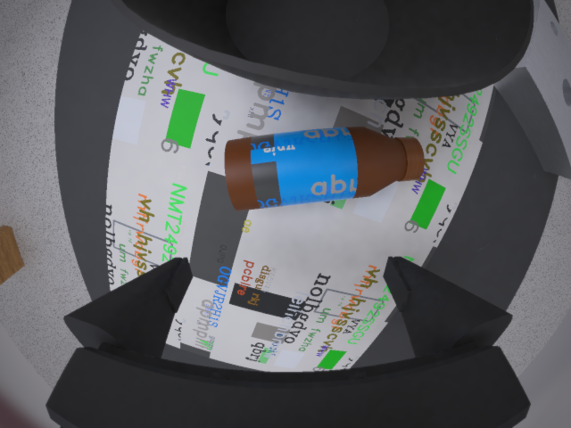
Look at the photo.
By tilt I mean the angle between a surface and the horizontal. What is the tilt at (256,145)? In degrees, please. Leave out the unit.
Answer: 52
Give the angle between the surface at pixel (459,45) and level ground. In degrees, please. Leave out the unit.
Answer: 81
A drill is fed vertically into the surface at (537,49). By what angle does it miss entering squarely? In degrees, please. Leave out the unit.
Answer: 0
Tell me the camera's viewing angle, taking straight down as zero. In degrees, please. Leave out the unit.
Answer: 21
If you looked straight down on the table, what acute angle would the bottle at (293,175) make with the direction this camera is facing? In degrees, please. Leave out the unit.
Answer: 85
